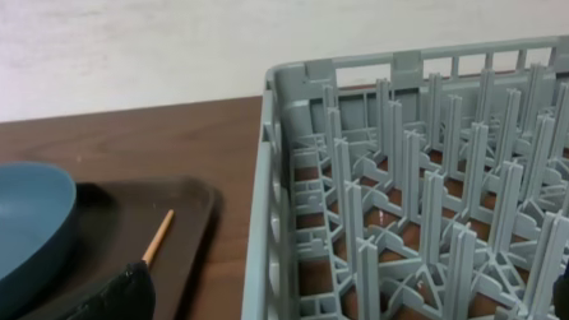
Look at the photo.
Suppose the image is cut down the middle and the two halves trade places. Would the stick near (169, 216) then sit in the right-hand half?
yes
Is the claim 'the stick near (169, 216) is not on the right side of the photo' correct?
yes
